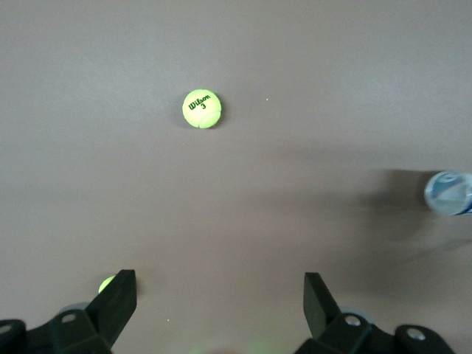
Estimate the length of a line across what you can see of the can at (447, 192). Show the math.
Actual size ≈ 8.6 cm
Endpoints: (447, 171), (447, 214)
Apparent size = 214 - 171 = 43 px
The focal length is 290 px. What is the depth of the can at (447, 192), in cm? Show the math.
Distance = focal length · actual size / apparent size = 290 · 8.6 / 43 = 58.0 cm
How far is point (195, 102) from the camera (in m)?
0.490
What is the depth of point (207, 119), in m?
0.503
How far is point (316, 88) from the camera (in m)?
0.544
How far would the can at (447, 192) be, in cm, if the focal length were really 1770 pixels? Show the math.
Distance = focal length · actual size / apparent size = 1770 · 8.6 / 43 = 354.0 cm
